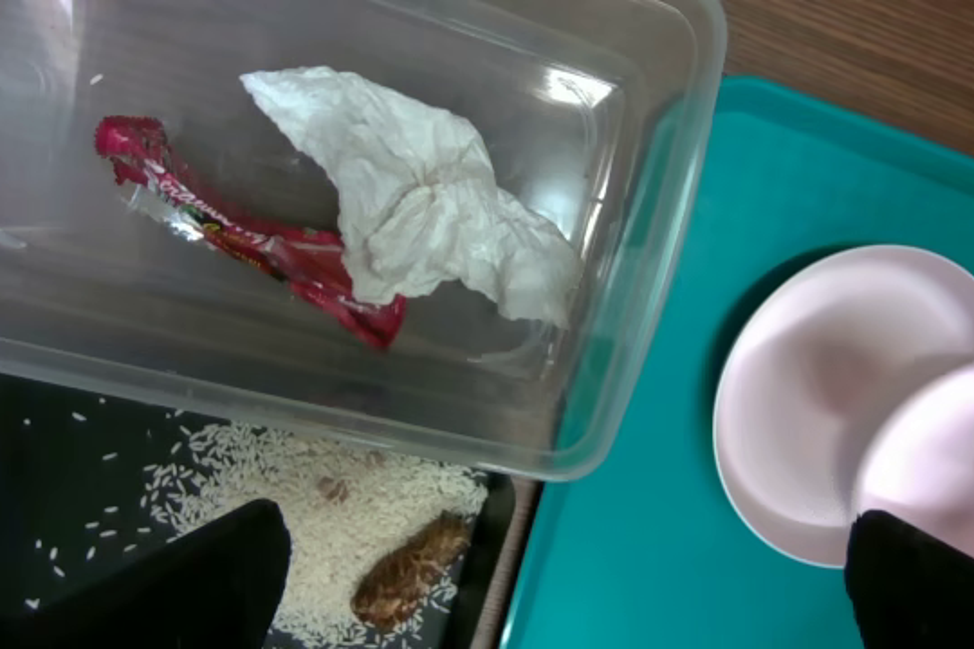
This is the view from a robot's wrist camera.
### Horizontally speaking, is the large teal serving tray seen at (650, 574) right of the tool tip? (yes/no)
Yes

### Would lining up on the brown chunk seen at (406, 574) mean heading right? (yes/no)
No

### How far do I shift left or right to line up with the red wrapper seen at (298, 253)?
11.8 centimetres left

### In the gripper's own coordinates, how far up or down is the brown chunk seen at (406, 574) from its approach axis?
17.5 centimetres down

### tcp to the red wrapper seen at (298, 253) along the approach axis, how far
About 17.2 centimetres

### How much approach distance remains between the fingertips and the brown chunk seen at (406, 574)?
About 14.3 centimetres

